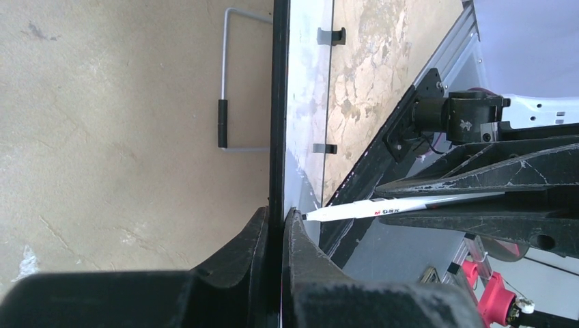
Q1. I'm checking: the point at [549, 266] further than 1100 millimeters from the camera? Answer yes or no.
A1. yes

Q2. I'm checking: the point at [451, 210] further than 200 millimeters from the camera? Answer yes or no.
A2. no

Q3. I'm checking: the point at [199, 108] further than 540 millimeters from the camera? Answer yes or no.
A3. no

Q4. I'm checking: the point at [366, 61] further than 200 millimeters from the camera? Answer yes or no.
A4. yes

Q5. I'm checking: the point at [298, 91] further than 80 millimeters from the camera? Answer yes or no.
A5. yes

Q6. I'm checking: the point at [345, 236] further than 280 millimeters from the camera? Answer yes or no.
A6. yes

